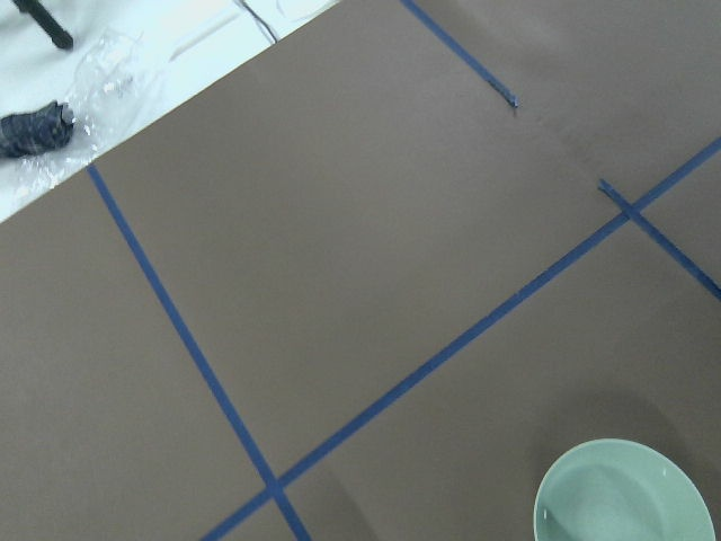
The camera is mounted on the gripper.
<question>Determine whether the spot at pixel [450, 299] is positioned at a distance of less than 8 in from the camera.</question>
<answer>Nope.</answer>
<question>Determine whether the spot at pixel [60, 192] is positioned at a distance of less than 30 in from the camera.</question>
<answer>Yep.</answer>
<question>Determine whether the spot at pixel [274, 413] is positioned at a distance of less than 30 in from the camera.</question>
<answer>Yep.</answer>
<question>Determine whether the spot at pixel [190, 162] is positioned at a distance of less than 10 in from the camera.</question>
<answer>Nope.</answer>
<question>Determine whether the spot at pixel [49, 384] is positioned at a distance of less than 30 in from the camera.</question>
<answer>Yep.</answer>
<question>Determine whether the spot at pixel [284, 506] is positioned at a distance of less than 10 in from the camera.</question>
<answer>Nope.</answer>
